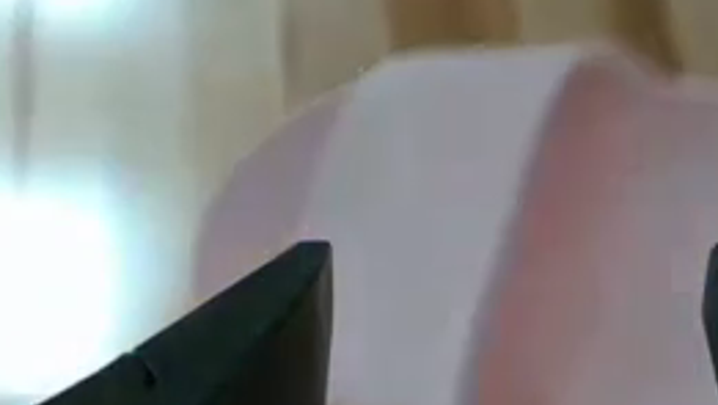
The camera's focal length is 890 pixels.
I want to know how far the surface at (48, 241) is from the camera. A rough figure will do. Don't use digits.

three hundred seventy-eight millimetres

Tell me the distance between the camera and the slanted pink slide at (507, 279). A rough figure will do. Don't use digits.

two hundred fifty-five millimetres

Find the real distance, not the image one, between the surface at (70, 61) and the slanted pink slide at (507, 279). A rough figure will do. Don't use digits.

two hundred thirty-two millimetres

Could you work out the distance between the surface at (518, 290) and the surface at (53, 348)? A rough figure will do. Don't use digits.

one hundred ninety-eight millimetres

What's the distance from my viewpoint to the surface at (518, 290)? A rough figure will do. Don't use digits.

two hundred fifty-three millimetres

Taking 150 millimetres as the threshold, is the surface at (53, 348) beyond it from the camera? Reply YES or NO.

YES

